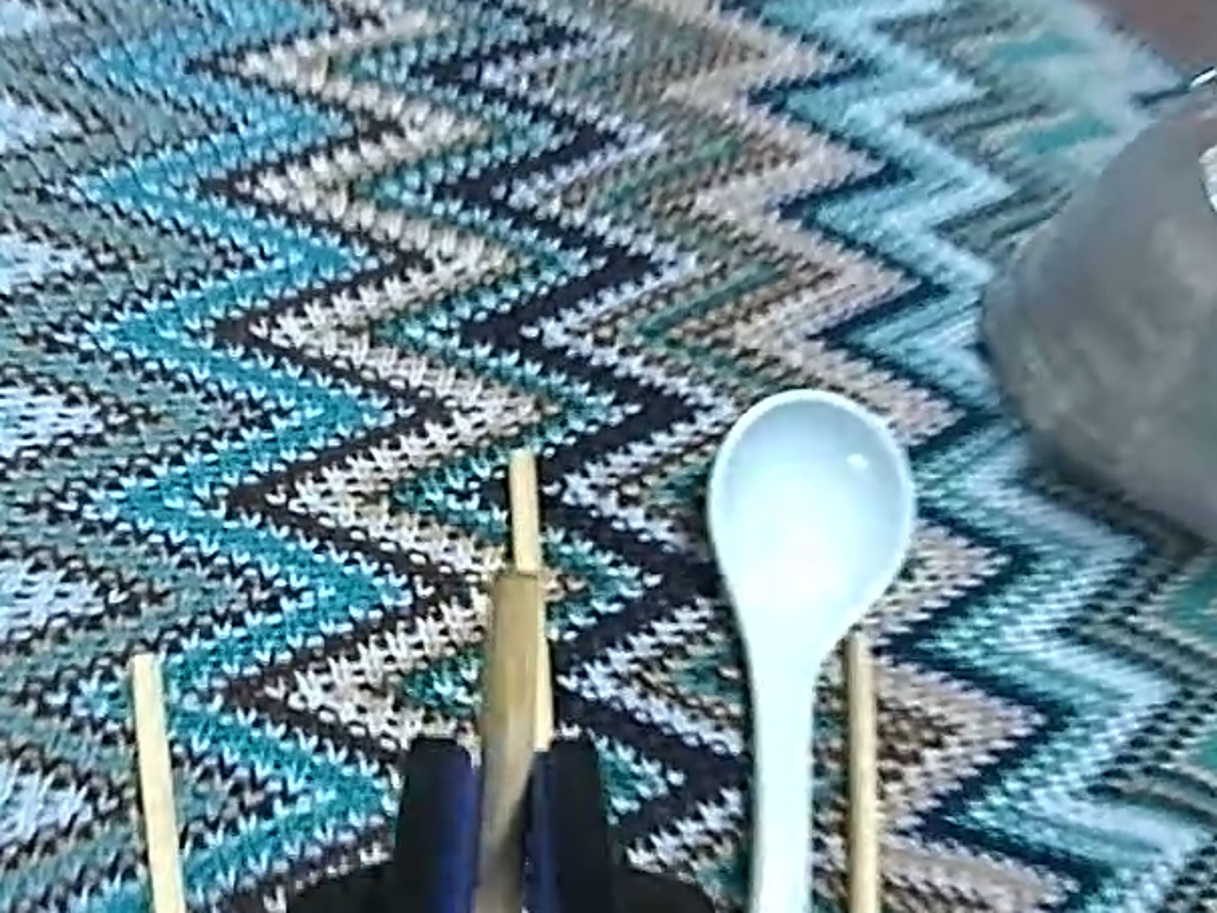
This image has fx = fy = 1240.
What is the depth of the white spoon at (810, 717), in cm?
26.5
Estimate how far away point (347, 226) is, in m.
0.280
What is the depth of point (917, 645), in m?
0.274
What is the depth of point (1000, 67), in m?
0.390
